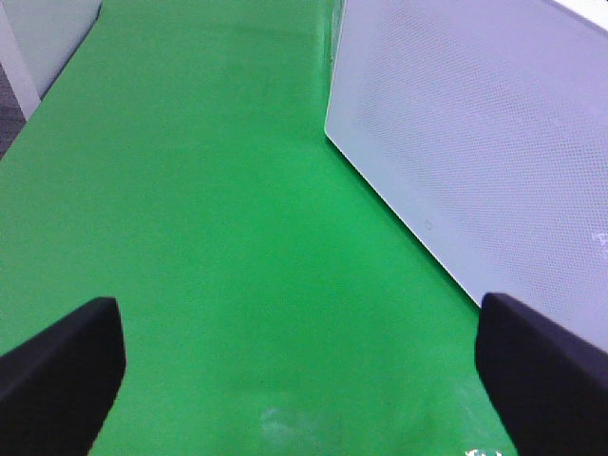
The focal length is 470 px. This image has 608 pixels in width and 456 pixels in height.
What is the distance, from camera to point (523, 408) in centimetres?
10.1

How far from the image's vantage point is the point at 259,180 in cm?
49.9

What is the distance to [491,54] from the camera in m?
0.316

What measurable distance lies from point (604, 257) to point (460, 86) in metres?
0.150

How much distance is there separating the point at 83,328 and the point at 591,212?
296mm

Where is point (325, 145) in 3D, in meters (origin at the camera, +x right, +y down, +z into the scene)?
(0.027, -0.071, 0.542)

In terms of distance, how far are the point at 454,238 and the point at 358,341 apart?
12.2 cm

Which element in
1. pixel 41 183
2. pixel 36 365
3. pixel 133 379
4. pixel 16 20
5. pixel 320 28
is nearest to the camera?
pixel 36 365

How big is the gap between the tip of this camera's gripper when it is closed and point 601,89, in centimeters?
23.7

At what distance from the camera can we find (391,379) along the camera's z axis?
370mm

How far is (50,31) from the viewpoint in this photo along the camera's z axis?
59.2cm

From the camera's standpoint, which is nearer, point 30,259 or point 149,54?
point 30,259

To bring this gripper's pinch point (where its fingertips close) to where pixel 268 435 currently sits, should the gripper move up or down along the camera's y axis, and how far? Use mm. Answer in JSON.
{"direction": "down", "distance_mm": 131}

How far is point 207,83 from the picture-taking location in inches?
23.77

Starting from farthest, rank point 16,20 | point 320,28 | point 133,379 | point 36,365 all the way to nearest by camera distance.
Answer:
point 320,28 > point 16,20 > point 133,379 > point 36,365

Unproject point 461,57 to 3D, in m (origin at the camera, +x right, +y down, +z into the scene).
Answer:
(0.114, -0.108, 0.339)

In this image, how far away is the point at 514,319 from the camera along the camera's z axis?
104 millimetres

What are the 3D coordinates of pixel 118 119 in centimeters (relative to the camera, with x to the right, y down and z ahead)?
(-21.3, -10.2, 54.8)

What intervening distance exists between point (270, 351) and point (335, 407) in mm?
66

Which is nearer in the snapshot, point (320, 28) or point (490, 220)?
point (490, 220)

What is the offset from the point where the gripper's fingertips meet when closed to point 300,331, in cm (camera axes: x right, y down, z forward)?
(-0.1, 7.1, 27.0)

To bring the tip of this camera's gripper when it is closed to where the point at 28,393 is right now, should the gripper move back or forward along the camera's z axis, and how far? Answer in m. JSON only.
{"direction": "back", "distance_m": 0.040}

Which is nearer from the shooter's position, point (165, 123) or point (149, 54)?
point (165, 123)

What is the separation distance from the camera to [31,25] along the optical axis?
0.556 meters

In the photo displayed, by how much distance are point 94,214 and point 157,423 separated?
8.34 inches

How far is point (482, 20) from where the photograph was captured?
12.34 inches

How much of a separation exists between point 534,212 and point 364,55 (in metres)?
0.207
